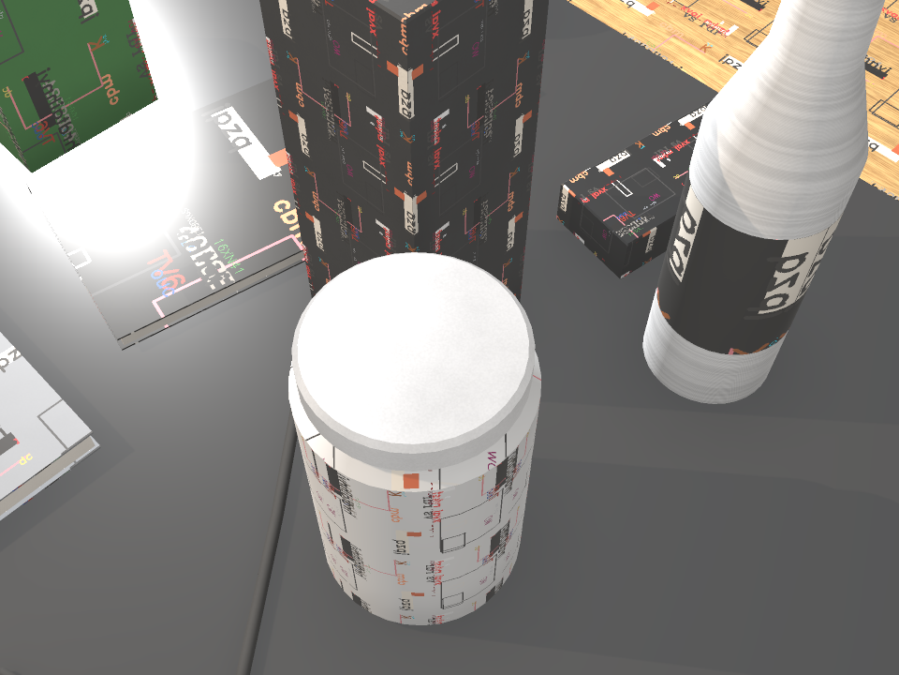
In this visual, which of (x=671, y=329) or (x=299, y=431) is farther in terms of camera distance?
(x=671, y=329)

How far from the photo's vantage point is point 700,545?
0.44 meters

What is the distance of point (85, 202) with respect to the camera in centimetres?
53.3

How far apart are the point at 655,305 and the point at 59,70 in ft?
1.05

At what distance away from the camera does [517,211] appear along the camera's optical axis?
0.44 metres

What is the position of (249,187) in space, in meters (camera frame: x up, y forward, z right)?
(0.077, 0.539, -0.103)

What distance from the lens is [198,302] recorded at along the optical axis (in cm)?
50.0

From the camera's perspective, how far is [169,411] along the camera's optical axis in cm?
47.3

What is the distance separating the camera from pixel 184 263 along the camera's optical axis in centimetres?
51.0

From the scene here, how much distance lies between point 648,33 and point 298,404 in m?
1.40

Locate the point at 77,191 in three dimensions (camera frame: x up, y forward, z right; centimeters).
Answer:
(7.5, 53.7, -19.2)

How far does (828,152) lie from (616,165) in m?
0.18

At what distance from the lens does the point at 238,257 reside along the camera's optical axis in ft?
1.68

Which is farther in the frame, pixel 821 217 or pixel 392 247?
pixel 392 247

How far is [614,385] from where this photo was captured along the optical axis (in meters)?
0.48

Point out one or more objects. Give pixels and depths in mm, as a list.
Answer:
- book [178,214]: 528 mm

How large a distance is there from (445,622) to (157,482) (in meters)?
0.14

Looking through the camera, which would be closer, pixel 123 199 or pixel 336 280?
pixel 336 280
